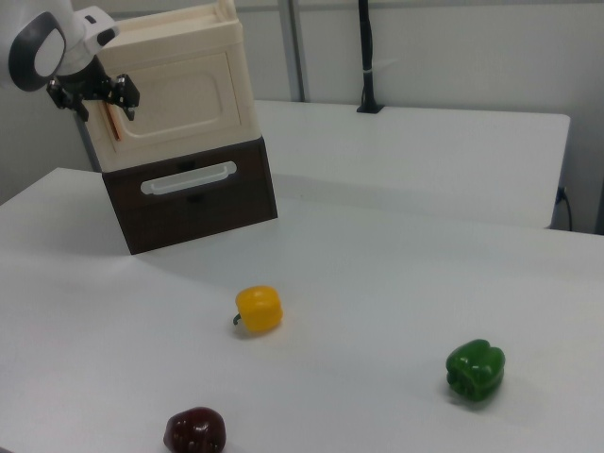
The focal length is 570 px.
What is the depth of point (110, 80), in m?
0.99
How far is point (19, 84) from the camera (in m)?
0.79
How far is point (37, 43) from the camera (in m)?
0.77
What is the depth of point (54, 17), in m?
0.81
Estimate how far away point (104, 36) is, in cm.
91.6
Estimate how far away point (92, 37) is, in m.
0.90
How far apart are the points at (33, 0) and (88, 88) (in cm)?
19.7
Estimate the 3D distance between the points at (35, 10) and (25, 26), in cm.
3.0
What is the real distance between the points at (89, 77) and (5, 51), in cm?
19.1
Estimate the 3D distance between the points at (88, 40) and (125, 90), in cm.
11.8
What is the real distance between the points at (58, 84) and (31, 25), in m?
0.23
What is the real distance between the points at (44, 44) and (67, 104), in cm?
27.0
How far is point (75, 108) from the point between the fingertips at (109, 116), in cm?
6.3
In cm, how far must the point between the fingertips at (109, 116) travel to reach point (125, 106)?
7.0
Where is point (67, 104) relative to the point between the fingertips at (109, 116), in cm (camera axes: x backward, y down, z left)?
4.5, -1.4, 6.0
